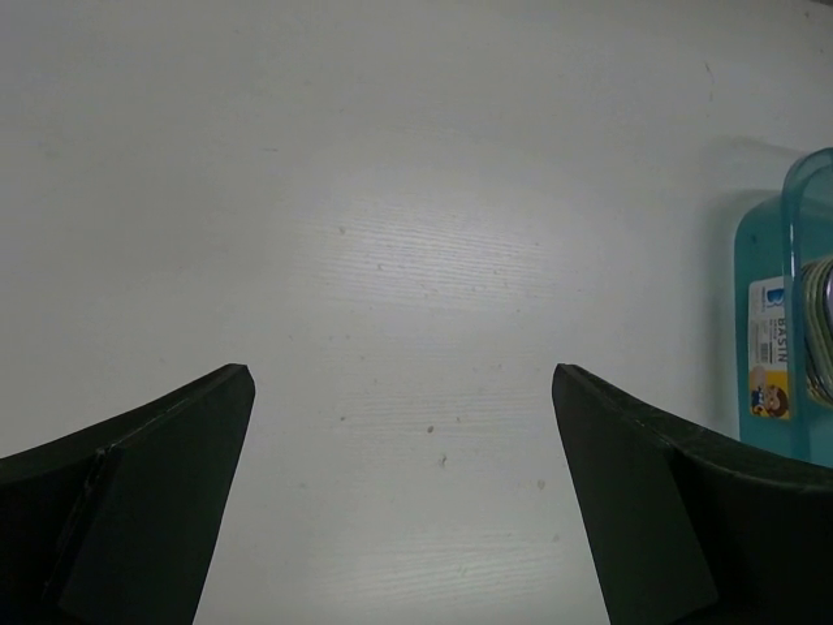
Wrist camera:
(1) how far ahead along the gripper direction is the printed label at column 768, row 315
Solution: Roughly 20.2 centimetres ahead of the tips.
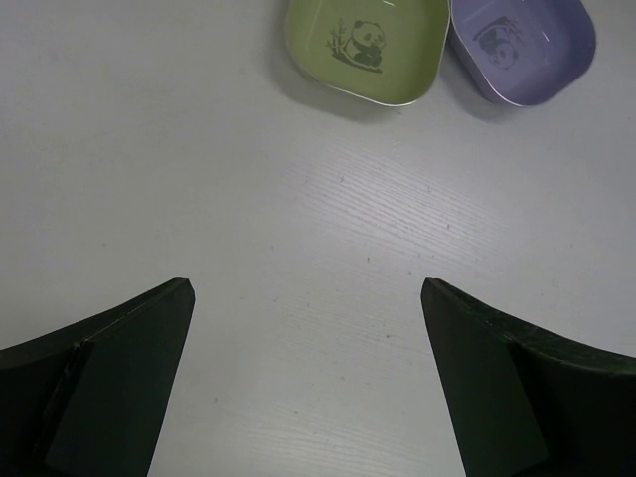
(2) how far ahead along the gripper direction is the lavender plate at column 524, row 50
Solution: Roughly 33.2 centimetres ahead of the tips.
